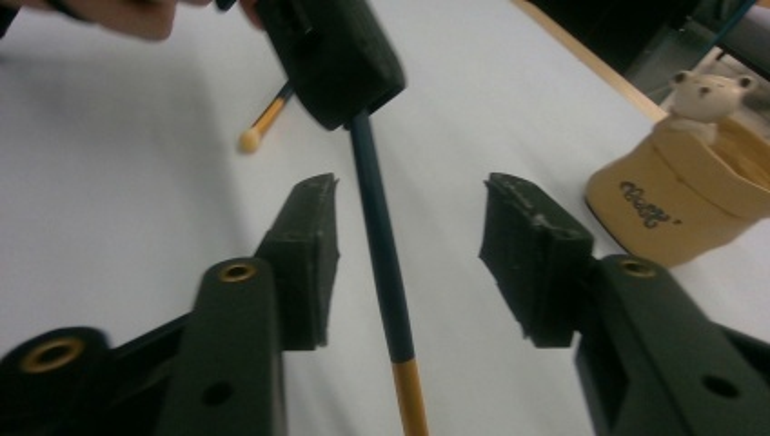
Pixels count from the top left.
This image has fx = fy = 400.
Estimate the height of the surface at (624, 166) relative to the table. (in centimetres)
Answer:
3.9 cm
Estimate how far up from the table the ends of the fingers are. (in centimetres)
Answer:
7.8 cm
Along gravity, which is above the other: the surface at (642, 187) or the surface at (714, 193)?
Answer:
The surface at (714, 193)
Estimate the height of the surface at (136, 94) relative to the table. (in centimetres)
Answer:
0.0 cm
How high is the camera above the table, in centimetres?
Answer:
16.3 cm
